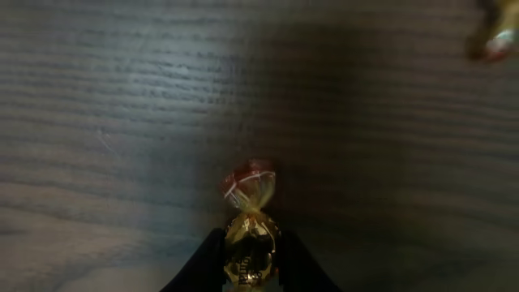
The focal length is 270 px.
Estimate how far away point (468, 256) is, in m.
0.106
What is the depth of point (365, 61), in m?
0.089
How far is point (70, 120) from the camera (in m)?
0.093
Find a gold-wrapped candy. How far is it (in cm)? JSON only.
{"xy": [249, 185], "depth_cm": 8.9}
